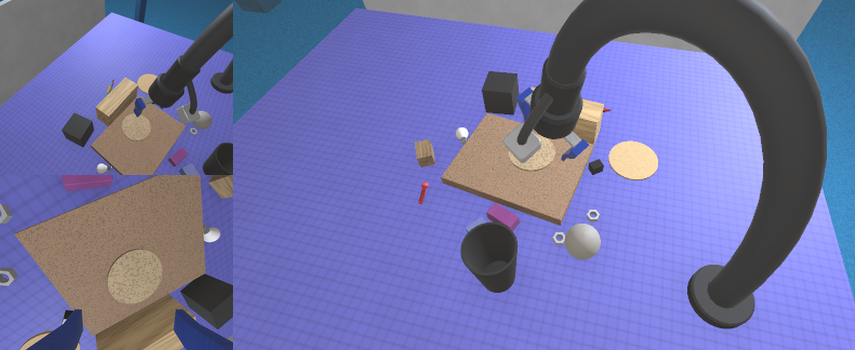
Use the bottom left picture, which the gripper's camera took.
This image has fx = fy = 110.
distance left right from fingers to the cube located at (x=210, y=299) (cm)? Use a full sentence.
The side offset from the fingertips to the cube located at (x=210, y=299) works out to 15.3 cm to the right.
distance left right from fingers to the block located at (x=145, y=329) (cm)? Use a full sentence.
The side offset from the fingertips to the block located at (x=145, y=329) works out to 3.3 cm to the right.
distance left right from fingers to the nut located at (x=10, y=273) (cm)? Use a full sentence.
The side offset from the fingertips to the nut located at (x=10, y=273) works out to 13.8 cm to the left.
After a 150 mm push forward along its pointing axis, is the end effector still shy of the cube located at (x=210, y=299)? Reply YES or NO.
NO
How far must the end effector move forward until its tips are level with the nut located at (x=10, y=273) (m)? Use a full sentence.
Moving straight along its axis, the tool tip reaches the level of the nut located at (x=10, y=273) after 0.038 m.
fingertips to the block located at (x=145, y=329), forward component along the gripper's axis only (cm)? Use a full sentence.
To be level with the block located at (x=145, y=329), the gripper must still advance 5.7 cm.
